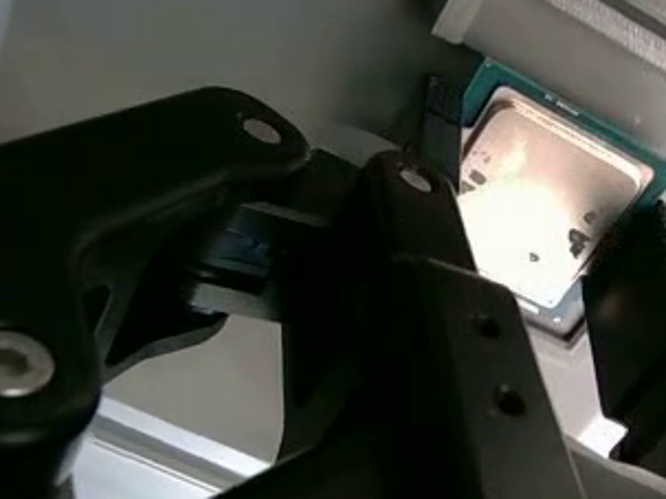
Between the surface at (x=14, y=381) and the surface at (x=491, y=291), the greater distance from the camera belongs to the surface at (x=491, y=291).
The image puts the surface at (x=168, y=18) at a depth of 0.16 metres.
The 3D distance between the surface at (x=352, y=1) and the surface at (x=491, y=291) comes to 0.08 metres.
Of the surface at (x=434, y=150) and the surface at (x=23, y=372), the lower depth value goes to the surface at (x=23, y=372).
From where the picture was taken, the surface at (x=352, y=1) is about 0.15 metres away.
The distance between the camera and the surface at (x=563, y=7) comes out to 0.14 metres.
